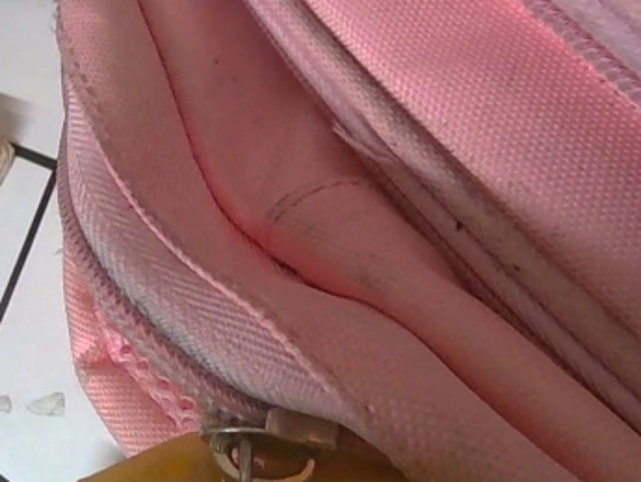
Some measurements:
Q1. what is distance of point [478, 294] to the camera
(1) 21 millimetres
(2) 94 millimetres
(3) 44 millimetres
A1. 2

Q2. how far is point [497, 391] from point [300, 8] in real life
(1) 57 millimetres
(2) 123 millimetres
A2. 1

Q3. is point [350, 412] further away than 50 millimetres from cam
(1) No
(2) Yes
A3. 2

Q4. Depth check: is point [497, 391] in front of point [300, 8] from the camera's point of view?
(1) Yes
(2) No
A4. 1

Q5. How far do you reckon point [526, 2] is from point [482, 226]?
A5. 26 millimetres

Q6. Estimate how far from the lens point [404, 133] is.
(1) 417 millimetres
(2) 93 millimetres
(3) 197 millimetres
A6. 2

Q7. 130 millimetres: is point [482, 226] farther than that from the camera?
(1) No
(2) Yes
A7. 1

Q8. Judging from the image, how far is point [478, 294] from point [404, 133]?
(1) 22 millimetres
(2) 2 millimetres
(3) 10 millimetres
(4) 5 millimetres
A8. 1

